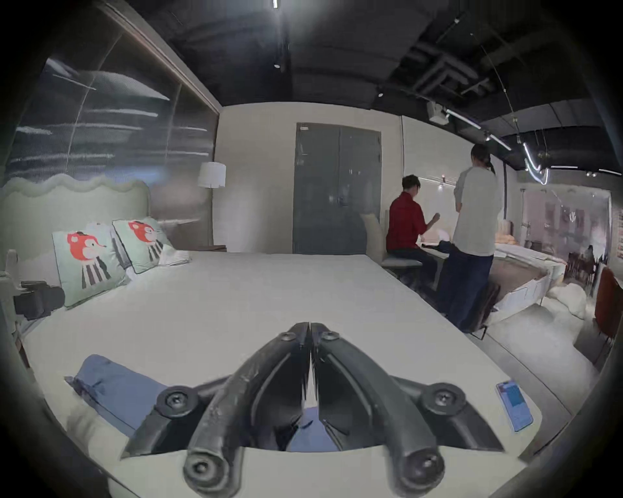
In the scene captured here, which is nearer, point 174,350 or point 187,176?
point 174,350

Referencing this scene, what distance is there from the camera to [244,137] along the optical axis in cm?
251.2

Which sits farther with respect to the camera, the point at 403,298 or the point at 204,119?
the point at 204,119

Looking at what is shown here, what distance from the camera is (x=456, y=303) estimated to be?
112.1 cm

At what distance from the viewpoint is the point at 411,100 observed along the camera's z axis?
245.6cm

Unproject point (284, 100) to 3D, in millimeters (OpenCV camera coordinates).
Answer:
(-450, -2482, 2408)

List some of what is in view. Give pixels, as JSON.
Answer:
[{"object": "phone", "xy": [513, 407]}, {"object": "T-shirt", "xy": [111, 384]}]

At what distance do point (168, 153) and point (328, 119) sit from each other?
2403mm

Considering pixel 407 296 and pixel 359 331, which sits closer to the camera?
pixel 359 331

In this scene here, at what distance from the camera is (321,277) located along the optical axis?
91.8 centimetres

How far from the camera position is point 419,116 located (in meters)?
2.539

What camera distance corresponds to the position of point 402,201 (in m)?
1.605

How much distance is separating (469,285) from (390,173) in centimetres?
235.1

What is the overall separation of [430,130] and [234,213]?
3917mm

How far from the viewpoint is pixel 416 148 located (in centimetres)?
266.1

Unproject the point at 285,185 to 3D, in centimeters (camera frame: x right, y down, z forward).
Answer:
(-39.7, -98.6, 272.9)

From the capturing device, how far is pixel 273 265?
1.080 m

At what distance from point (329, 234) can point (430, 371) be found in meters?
2.680
